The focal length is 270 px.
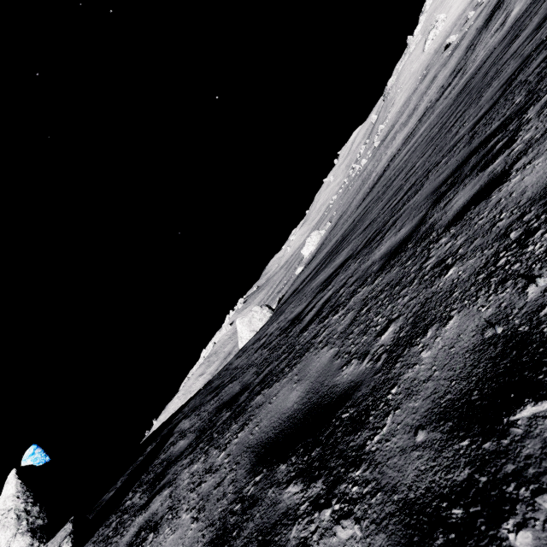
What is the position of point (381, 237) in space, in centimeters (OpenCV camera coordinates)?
(201, -68, 509)

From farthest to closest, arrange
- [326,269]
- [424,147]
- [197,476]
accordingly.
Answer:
[424,147] → [326,269] → [197,476]

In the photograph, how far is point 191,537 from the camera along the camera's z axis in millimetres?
2143

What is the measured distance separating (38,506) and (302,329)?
8297 mm

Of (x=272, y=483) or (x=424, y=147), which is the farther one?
(x=424, y=147)

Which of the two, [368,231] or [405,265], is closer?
[405,265]

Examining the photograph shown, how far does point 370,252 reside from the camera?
4.91m

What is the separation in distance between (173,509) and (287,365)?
2.03 m

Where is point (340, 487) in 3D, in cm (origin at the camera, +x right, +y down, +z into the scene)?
(29, 93, 119)

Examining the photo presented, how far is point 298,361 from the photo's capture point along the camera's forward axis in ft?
11.5

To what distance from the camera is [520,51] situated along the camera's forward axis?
23.5 feet

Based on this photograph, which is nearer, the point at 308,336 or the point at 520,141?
the point at 520,141

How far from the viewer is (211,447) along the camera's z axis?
12.1 feet

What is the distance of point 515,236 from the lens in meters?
1.47

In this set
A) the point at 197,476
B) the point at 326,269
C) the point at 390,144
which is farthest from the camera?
the point at 390,144

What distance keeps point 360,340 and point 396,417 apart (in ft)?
3.57

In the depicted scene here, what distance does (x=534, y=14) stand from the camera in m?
9.75

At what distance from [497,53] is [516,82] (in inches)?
432

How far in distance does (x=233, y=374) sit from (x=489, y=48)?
91.5 feet

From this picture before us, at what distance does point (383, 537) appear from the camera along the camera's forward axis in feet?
2.82

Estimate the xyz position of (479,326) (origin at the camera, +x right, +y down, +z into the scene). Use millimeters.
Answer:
(904, 234, 1198)

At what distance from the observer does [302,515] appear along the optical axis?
1257mm

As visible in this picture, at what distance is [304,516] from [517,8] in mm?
32566
